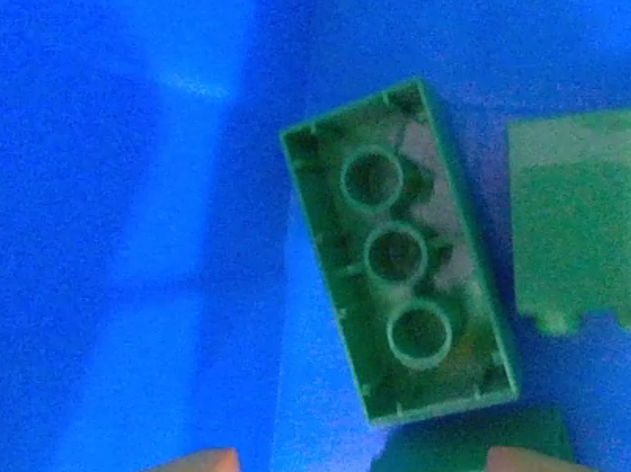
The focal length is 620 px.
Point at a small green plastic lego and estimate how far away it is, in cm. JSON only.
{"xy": [375, 173], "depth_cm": 13.2}
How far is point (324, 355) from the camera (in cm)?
15.2
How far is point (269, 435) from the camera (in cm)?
15.5
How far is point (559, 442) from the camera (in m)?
0.12
